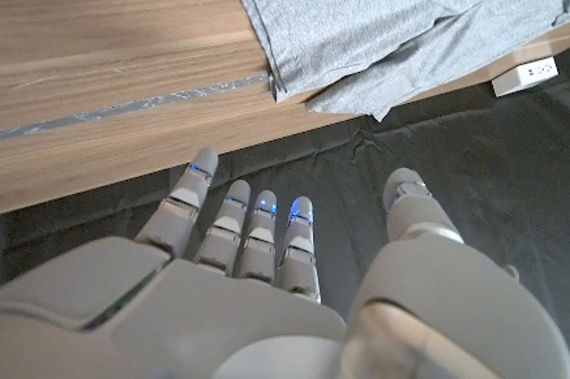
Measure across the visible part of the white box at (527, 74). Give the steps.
Actual span ≈ 17.5 cm
Opposite edges: (493, 86), (555, 66)
Span in the image = √((555 - 493)² + (86 - 66)²) = 65 px
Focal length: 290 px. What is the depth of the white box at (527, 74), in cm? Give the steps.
Depth = focal length · actual span / span in the image = 290 · 17.5 / 65 = 78.1 cm
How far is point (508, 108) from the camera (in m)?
0.794
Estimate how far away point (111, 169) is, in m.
0.436
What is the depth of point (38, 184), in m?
0.391
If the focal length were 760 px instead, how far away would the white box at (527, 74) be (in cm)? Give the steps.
Depth = focal length · actual span / span in the image = 760 · 17.5 / 65 = 204.6 cm
